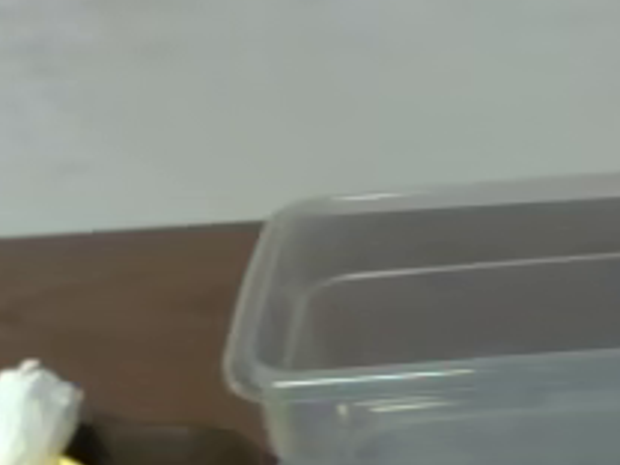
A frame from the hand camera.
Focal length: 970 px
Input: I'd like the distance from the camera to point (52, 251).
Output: The camera is 0.63 metres from point (52, 251).
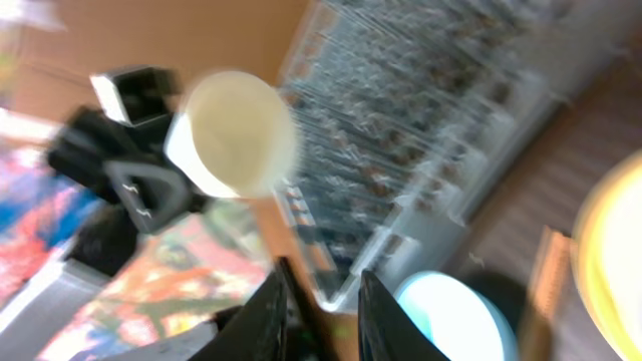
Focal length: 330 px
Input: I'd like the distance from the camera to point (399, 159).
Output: The camera is 0.46 metres from point (399, 159).
